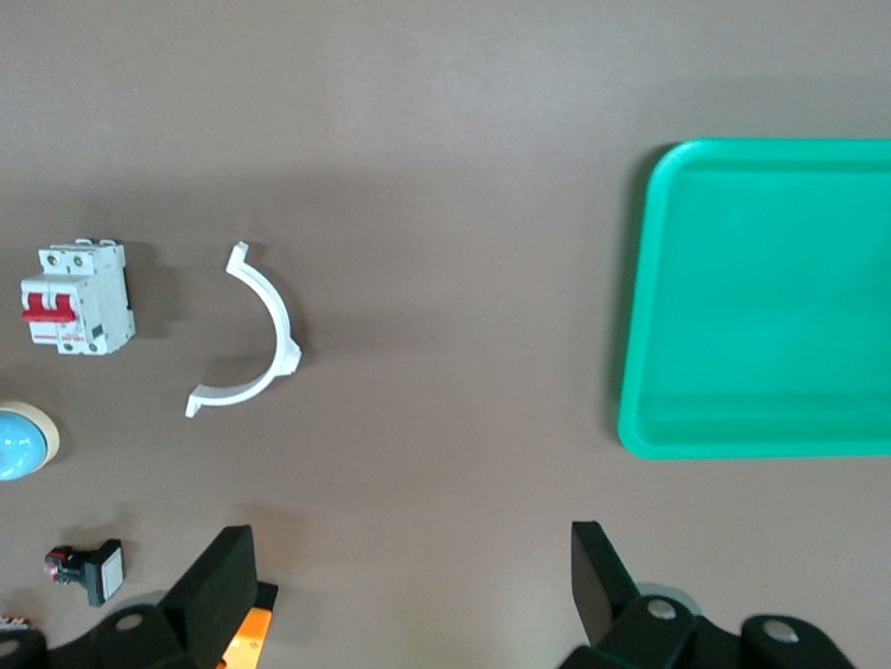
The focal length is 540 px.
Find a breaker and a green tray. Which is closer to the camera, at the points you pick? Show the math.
Breaker: at (78, 312), depth ≈ 36.2 cm
Green tray: at (759, 342), depth ≈ 46.5 cm
Comparison: 36.2 < 46.5
Answer: breaker
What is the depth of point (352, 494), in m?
0.500
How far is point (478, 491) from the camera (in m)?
0.505
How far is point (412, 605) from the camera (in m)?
0.550
